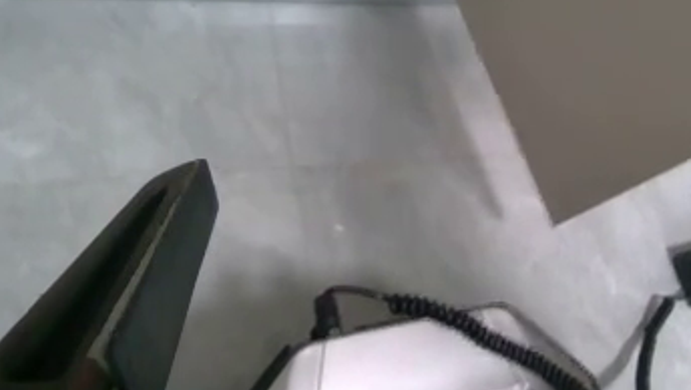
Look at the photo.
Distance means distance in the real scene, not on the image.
- Checking: how far is the spot at pixel (x=250, y=318) from the spot at pixel (x=547, y=117)? Answer in a sentence.
- It comes to 449 millimeters.
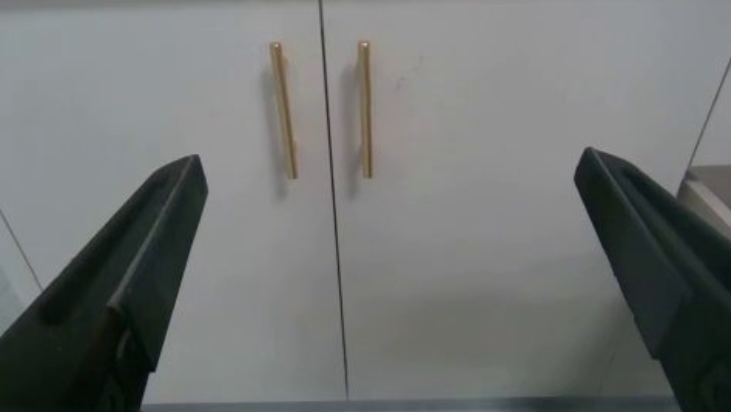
- Checking: how far is the spot at pixel (x=221, y=116) from the spot at pixel (x=373, y=105)? Answer in a sentence.
- It comes to 149 millimeters.
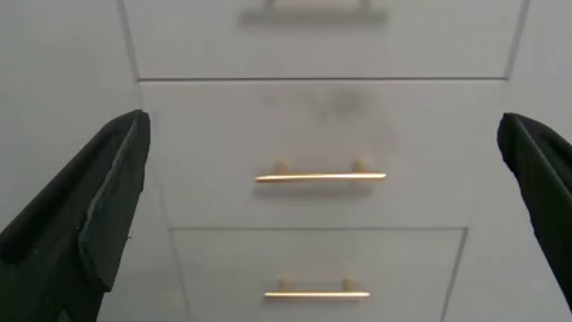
- Checking: how far is the spot at pixel (x=219, y=175) from the spot at pixel (x=493, y=203)? Answer in a sentence.
- It comes to 343 millimeters.
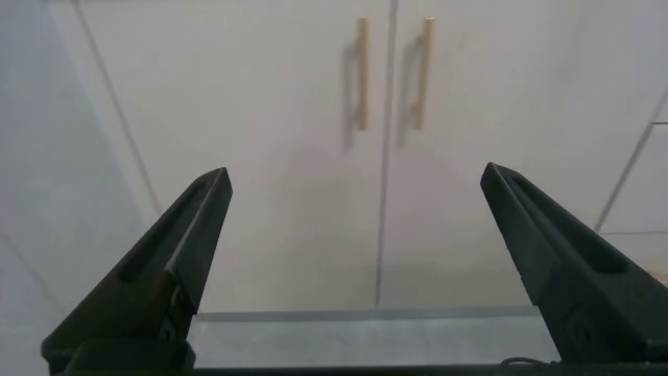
- Checking: how far is the spot at pixel (x=133, y=125) from the spot at pixel (x=209, y=24)? Answer in a sentence.
- It comes to 188 millimeters.
